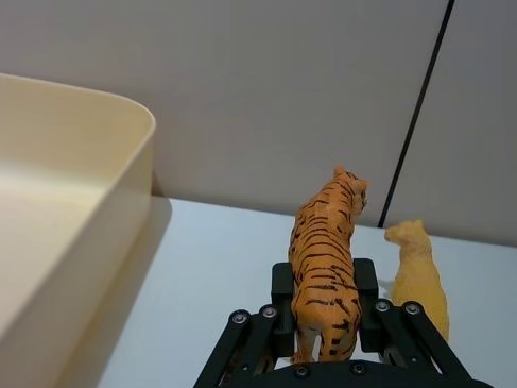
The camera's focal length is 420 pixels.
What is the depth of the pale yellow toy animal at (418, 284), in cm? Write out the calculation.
Physical size ≈ 2.8 cm
Opposite edges: (391, 292), (440, 278)
Apparent size = √((440 − 391)² + (292 − 278)²) = 51 px
Depth = focal length × physical size ÷ apparent size = 420 × 2.8 ÷ 51 = 23.1 cm
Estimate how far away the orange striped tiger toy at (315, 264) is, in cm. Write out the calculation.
Physical size ≈ 2.4 cm
Opposite edges: (289, 263), (353, 267)
Apparent size = √((353 − 289)² + (267 − 263)²) = 64 px
Depth = focal length × physical size ÷ apparent size = 420 × 2.4 ÷ 64 = 15.8 cm
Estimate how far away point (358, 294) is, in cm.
15.5
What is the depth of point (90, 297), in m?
0.209
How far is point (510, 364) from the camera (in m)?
0.259
